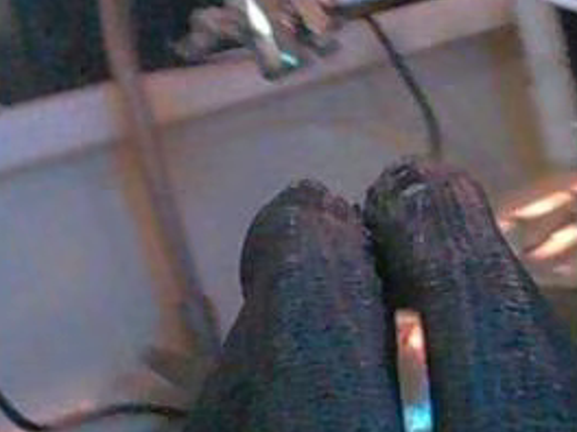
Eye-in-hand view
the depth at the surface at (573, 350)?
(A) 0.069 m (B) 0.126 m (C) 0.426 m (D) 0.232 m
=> (A) 0.069 m
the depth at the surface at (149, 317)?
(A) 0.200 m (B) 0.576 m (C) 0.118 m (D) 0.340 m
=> (B) 0.576 m
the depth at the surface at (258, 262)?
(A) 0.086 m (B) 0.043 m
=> (A) 0.086 m
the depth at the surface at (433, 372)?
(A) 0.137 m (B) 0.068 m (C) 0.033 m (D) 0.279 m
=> (B) 0.068 m
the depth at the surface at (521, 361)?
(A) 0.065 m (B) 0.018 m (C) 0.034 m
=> (A) 0.065 m
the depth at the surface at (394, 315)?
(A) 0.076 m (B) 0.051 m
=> (A) 0.076 m
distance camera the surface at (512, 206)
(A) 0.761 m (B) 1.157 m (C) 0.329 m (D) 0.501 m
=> (A) 0.761 m
